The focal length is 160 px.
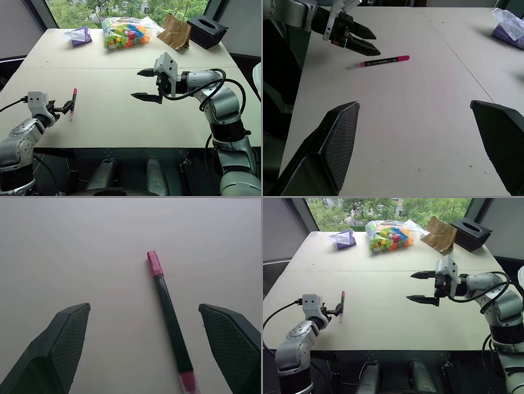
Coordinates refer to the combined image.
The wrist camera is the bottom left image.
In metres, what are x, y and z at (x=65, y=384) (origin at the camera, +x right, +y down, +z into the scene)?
(-0.027, 0.036, 0.065)

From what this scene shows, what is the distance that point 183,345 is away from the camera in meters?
0.13

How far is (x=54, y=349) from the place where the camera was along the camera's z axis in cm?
5.8

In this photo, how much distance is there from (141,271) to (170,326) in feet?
0.21

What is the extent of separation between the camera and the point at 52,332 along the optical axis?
2.50 inches

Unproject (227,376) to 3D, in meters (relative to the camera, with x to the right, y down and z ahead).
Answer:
(0.044, 0.036, 0.073)

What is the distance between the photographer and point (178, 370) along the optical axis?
12.5 cm

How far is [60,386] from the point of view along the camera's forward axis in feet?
0.20

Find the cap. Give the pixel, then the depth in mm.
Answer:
(154,263), 163 mm

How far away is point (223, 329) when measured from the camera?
7.5cm

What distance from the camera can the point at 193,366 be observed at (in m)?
0.13

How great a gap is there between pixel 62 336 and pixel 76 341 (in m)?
0.01

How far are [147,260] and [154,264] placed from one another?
0.01 meters

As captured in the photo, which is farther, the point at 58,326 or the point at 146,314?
the point at 146,314

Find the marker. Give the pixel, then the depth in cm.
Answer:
(170, 323), 13.8 cm

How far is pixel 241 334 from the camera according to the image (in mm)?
63

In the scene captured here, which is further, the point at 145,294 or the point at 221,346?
the point at 145,294

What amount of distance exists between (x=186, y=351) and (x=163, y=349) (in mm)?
18

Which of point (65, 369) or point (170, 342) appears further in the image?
point (170, 342)
